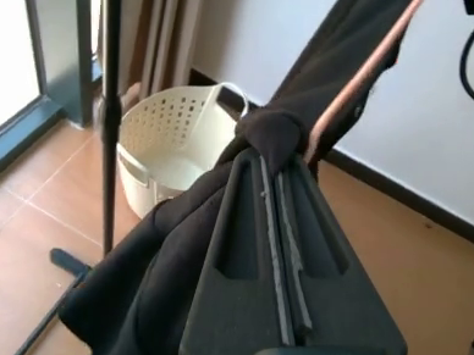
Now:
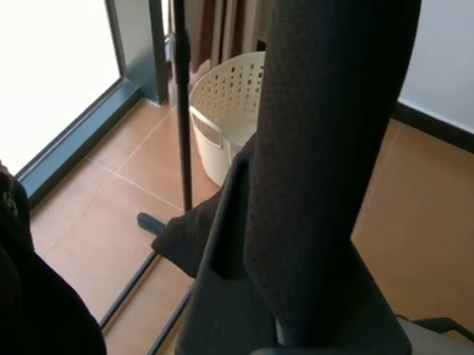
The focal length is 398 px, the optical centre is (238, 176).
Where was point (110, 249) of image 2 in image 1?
[16, 288]
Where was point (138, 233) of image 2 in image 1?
[51, 271]
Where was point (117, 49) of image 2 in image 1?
[38, 64]
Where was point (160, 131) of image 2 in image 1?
[82, 156]
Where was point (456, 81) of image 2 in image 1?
[375, 128]
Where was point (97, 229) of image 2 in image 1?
[2, 266]
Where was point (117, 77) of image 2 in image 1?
[37, 94]
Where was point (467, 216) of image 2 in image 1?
[379, 255]
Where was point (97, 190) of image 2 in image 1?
[4, 220]
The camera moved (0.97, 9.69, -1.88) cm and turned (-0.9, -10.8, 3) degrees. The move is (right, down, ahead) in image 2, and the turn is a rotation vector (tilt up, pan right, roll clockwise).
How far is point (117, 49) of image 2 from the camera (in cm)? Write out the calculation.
Match in image 1: (38, 64)
Lens distortion: small
With the camera's turn undone = (38, 64) rotated by (0.9, 10.8, -3) degrees = (119, 74)
Disparity in y = 74 - 49 = 25 px
Pixels from centre = 74 - 176 = -102 px
Depth = (focal length * move down - pixels from centre * move ahead) / disparity = (398 * 9.69 - (-102) * (-1.88)) / 25 = (3856.62 - 191.76) / 25 = 3664.86 / 25 = 146.6 cm
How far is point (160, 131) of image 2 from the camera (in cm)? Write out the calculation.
Match in image 1: (82, 156)
Lens distortion: small
With the camera's turn undone = (82, 156) rotated by (0.9, 10.8, -3) degrees = (162, 157)
Disparity in y = 157 - 131 = 26 px
Pixels from centre = 157 - 176 = -19 px
Depth = (focal length * move down - pixels from centre * move ahead) / disparity = (398 * 9.69 - (-19) * (-1.88)) / 26 = (3856.62 - 35.72) / 26 = 3820.9 / 26 = 147.0 cm
